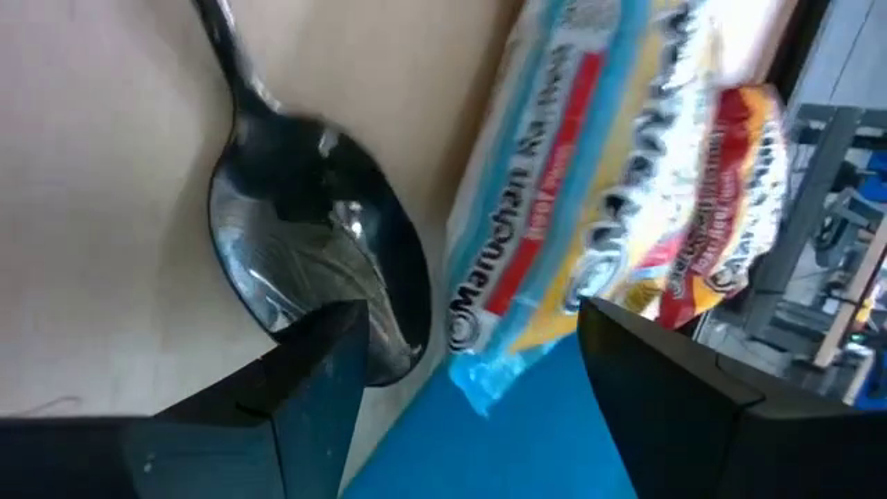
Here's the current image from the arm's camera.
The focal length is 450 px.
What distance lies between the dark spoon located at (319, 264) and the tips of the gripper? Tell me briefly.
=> Approximately 4.2cm.
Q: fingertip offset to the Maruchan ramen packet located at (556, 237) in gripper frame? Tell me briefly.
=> Head 1.8cm to the right, 1.9cm up and 1.1cm forward.
